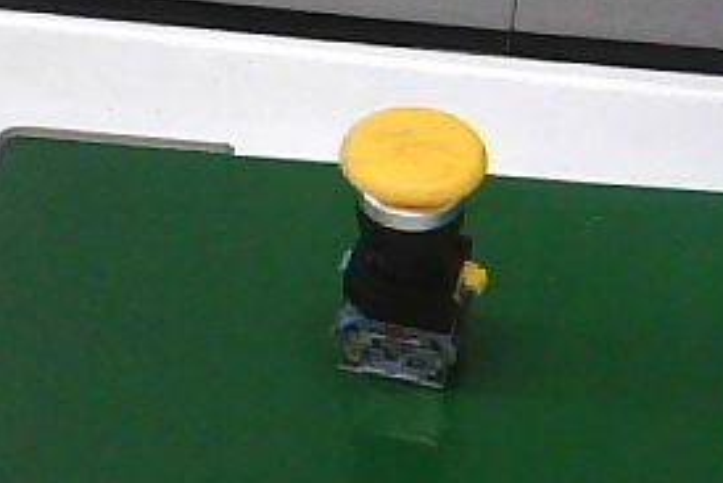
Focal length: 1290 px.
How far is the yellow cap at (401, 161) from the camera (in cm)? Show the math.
Actual size ≈ 3.7 cm
Edges: (341, 161), (486, 161)
Size in the image = 486 - 341 = 145 px
Depth = focal length × actual size / size in the image = 1290 × 3.7 / 145 = 32.9 cm
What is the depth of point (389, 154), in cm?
32.3
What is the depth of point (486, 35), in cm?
61.6
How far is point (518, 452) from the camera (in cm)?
35.8
